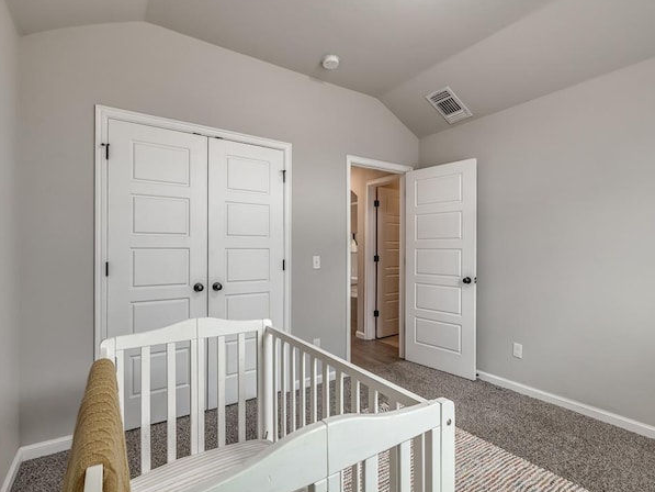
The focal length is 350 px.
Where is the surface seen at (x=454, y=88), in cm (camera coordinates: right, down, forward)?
(108, -133, 297)

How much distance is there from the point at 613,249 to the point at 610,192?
0.39 m

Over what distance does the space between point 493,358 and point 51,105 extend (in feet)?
12.1

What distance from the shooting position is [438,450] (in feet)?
2.80

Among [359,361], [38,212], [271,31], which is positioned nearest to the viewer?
[38,212]

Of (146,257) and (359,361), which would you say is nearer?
(146,257)

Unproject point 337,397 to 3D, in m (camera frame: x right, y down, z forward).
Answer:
(0.04, 0.53, 1.23)

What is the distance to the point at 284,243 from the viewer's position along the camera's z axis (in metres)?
2.90

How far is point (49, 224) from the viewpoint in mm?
2043

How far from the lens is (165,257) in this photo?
7.86 feet

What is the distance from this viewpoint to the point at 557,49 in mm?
2361

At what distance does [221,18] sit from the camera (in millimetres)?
2310

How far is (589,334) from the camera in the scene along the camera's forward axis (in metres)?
2.47

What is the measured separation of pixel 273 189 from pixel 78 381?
5.97ft

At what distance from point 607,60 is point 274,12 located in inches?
86.7

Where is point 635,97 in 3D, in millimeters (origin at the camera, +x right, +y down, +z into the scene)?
(1997, -963, 2262)

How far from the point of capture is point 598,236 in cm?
243

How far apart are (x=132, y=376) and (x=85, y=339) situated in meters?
0.36

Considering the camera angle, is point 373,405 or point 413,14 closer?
point 373,405

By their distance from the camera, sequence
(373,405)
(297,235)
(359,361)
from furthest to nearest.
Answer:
(359,361), (297,235), (373,405)

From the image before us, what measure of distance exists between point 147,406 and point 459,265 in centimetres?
265

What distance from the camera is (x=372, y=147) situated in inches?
135
